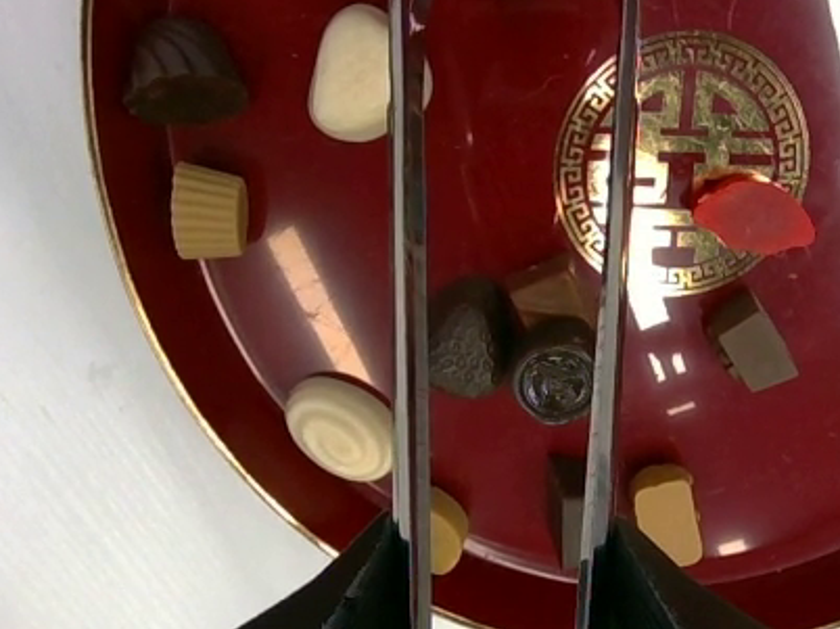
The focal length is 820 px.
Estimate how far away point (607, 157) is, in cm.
22.4
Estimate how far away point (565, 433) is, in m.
0.259
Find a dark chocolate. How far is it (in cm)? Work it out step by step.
Pixel: (187, 82)
Endpoints: (185, 19), (185, 124)
Size in pixels = 124 − 19 = 105 px
Actual size ≈ 2.5 cm
Depth = focal length × actual size ÷ size in pixels = 820 × 2.5 ÷ 105 = 19.5 cm
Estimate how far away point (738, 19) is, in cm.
21.0
